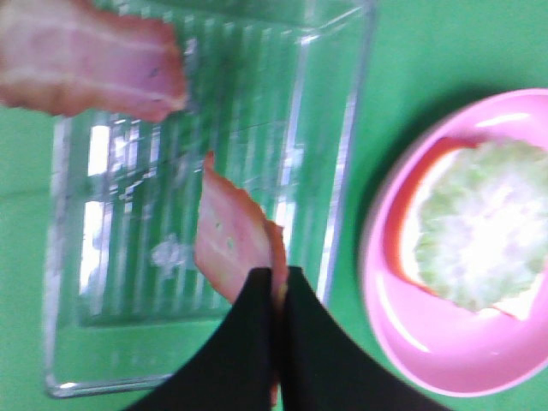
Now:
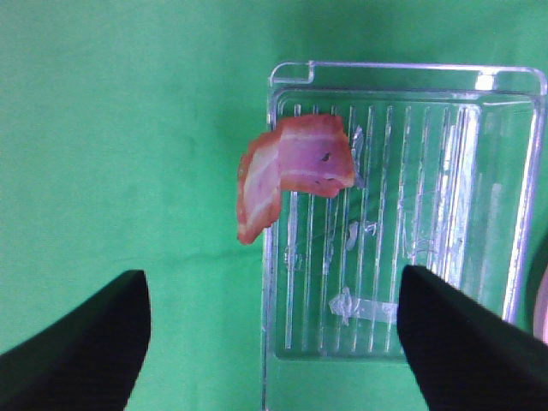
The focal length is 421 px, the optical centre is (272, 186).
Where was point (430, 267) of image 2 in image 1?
[263, 207]
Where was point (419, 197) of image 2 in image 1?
[253, 130]
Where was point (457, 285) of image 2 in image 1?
[290, 229]
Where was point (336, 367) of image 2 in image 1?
[158, 332]
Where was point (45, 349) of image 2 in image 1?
on the gripper
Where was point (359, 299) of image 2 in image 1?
[184, 246]
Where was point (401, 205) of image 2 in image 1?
[234, 137]
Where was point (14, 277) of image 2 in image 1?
out of view
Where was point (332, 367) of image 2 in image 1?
[153, 332]
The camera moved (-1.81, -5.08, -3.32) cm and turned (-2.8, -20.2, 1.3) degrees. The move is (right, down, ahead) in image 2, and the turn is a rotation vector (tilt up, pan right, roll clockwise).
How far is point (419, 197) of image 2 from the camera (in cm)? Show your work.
In image 1: (253, 130)
Lens distortion: small
With the camera's turn undone = (253, 130) rotated by (2.8, 20.2, -1.3) degrees = (405, 104)
Disparity in y = 104 - 197 = -93 px
Pixels from centre = 104 - 186 = -82 px
Depth = (focal length * move down - pixels from centre * move ahead) / disparity = (421 * (-5.08) - (-82) * (-3.32)) / (-93) = (-2138.68 - 272.24) / (-93) = -2410.92 / (-93) = 25.9 cm
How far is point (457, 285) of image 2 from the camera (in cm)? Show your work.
In image 1: (290, 229)
Lens distortion: small
With the camera's turn undone = (290, 229) rotated by (2.8, 20.2, -1.3) degrees = (448, 209)
Disparity in y = 209 - 285 = -76 px
Pixels from centre = 209 - 186 = 23 px
Depth = (focal length * move down - pixels from centre * move ahead) / disparity = (421 * (-5.08) - 23 * (-3.32)) / (-76) = (-2138.68 - (-76.36)) / (-76) = -2062.32 / (-76) = 27.1 cm
